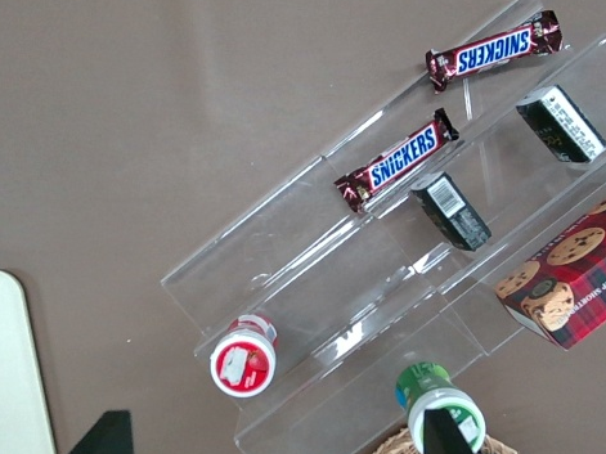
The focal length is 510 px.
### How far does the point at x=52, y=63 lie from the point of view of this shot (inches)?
22.7 in

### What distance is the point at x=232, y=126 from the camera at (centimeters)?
58.1 cm

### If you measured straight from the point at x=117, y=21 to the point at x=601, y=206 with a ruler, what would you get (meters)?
0.525 m

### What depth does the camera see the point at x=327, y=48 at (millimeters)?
573 mm

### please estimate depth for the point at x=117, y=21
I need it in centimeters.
57.3 cm

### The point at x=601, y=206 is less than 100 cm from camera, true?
Yes

